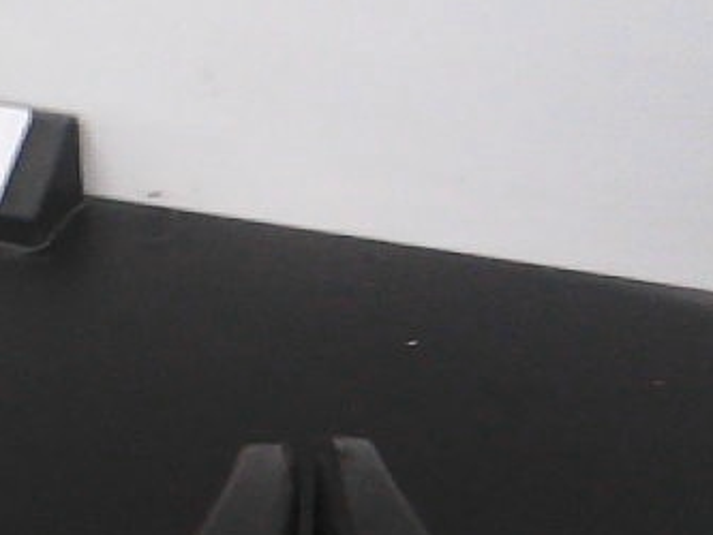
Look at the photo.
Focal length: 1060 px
The surface at (305,97) and the surface at (120,531): which of them is farther from the lens?
Of the surface at (305,97) and the surface at (120,531), the more distant from the viewpoint is the surface at (305,97).

Tell me the distance from the camera to the surface at (557,300). No need to be exact.
From where the picture was taken, the surface at (557,300) is about 0.77 m away.

camera distance: the surface at (187,488) less than the surface at (369,371)?
yes

